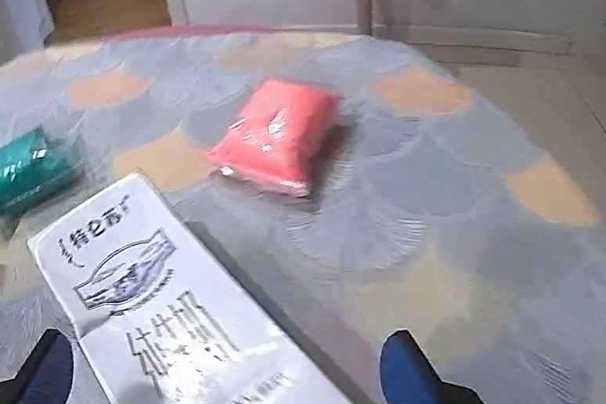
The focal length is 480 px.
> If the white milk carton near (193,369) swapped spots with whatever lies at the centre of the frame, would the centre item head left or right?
Left.
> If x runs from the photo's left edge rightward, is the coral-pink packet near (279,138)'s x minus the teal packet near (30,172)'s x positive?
Yes.
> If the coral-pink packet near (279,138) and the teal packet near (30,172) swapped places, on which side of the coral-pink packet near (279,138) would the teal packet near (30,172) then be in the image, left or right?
Right.
